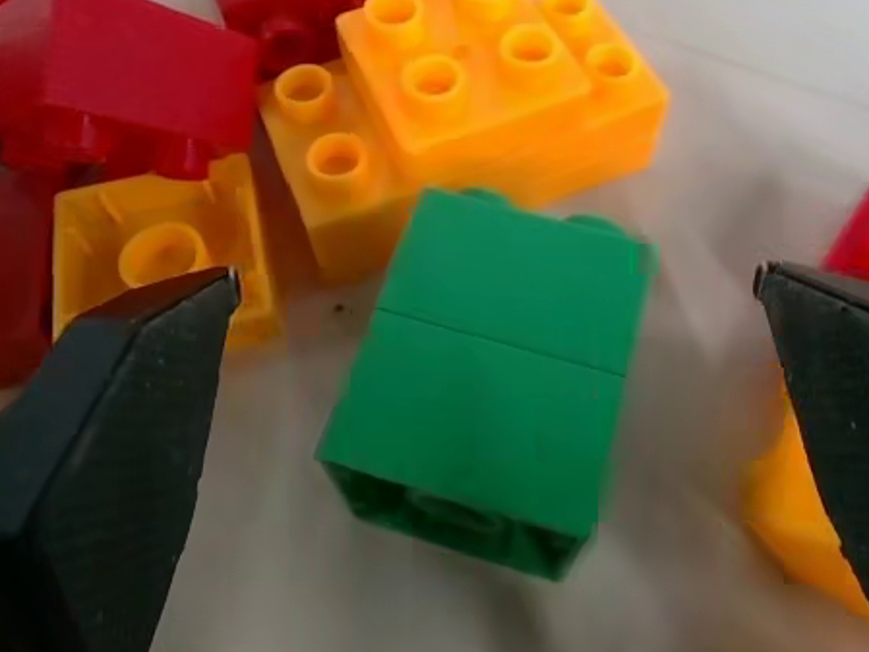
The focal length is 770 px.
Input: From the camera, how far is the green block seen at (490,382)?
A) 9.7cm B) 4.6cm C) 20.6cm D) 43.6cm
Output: A) 9.7cm
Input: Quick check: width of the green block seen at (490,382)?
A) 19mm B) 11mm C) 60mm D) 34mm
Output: D) 34mm
